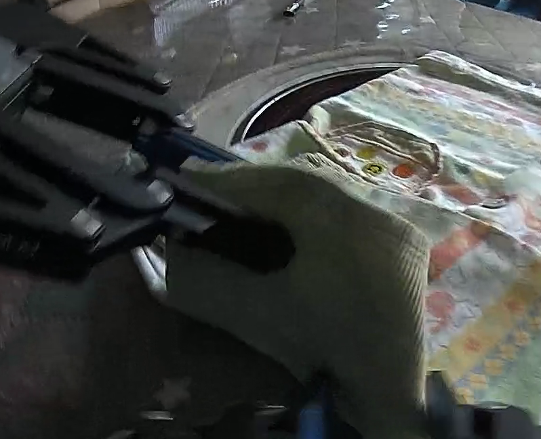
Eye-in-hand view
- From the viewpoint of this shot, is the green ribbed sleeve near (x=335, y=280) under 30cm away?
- Yes.
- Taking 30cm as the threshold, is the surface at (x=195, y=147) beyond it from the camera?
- No.
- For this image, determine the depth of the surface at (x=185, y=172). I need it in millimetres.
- 163mm.
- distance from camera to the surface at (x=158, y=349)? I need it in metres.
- 0.215m.
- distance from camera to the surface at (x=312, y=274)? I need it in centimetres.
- 14.7cm.
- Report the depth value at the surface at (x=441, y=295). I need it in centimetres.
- 19.8cm.
